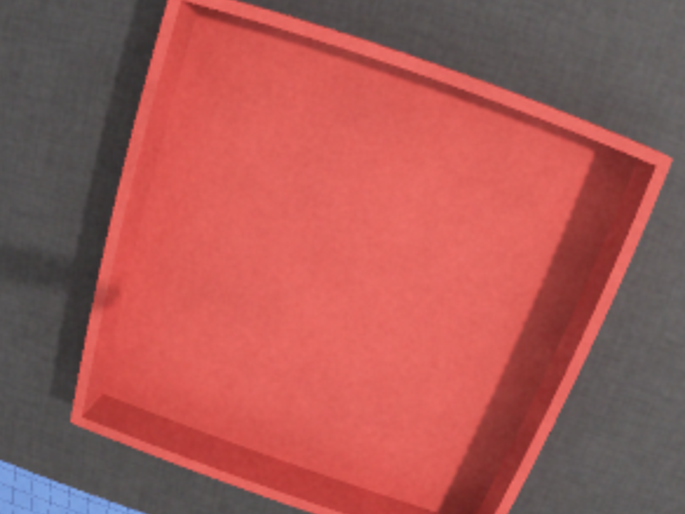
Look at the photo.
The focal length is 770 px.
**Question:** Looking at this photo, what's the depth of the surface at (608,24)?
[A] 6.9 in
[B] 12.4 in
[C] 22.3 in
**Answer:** [B] 12.4 in

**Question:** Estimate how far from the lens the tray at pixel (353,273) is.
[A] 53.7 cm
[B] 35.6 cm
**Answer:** [B] 35.6 cm

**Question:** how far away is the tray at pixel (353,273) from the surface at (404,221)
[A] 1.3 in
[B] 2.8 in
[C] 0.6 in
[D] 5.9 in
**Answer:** [A] 1.3 in

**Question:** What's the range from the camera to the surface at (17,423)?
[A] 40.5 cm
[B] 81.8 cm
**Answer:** [A] 40.5 cm

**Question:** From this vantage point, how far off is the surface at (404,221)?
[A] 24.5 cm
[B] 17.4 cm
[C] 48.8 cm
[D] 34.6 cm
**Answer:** [D] 34.6 cm

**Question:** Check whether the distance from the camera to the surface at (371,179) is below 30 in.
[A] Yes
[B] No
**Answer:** [A] Yes

